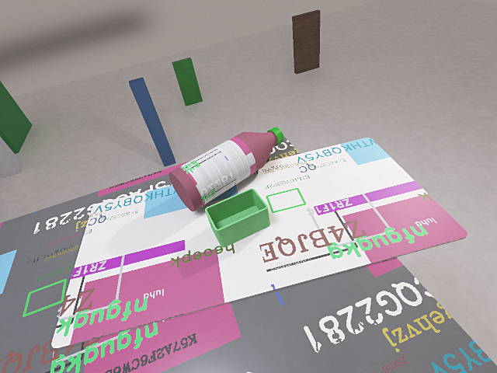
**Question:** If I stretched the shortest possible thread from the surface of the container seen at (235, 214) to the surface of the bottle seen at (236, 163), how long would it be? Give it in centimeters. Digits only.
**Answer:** 2.4

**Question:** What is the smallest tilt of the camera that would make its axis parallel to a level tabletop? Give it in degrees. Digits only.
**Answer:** 41

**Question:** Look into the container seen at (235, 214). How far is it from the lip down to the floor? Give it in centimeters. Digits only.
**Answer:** 3.3

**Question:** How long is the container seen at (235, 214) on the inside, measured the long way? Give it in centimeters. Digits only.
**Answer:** 7.0

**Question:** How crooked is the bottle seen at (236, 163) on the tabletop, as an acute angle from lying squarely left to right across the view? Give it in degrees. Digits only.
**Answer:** 39

